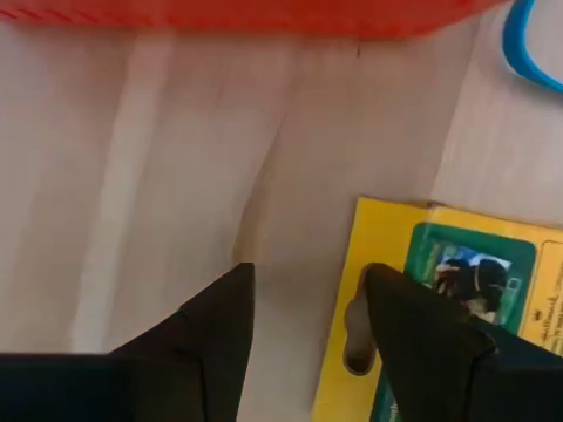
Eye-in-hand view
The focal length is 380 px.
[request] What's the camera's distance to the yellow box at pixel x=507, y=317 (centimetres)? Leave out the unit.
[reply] 10.1
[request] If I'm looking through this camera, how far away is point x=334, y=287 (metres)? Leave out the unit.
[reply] 0.110
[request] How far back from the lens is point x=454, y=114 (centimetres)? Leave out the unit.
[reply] 10.8
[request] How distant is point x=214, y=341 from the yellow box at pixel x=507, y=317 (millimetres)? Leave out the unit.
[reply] 81
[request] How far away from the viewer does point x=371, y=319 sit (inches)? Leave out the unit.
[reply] 4.0
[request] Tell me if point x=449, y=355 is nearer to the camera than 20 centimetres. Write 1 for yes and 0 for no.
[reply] 1
